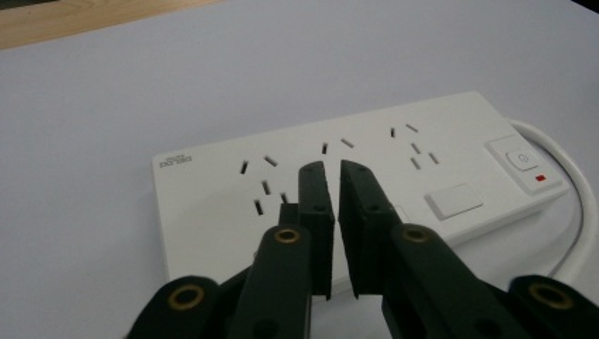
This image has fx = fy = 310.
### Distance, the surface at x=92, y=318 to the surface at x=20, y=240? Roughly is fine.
~5 centimeters

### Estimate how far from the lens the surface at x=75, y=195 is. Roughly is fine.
~16 centimeters

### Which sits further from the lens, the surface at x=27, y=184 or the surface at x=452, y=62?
the surface at x=452, y=62

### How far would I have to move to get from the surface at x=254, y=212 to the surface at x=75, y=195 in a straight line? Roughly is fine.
~10 centimeters

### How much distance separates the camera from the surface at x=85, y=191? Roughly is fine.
~16 centimeters

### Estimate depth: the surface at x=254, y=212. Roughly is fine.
~14 centimeters

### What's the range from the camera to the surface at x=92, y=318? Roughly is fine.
~13 centimeters

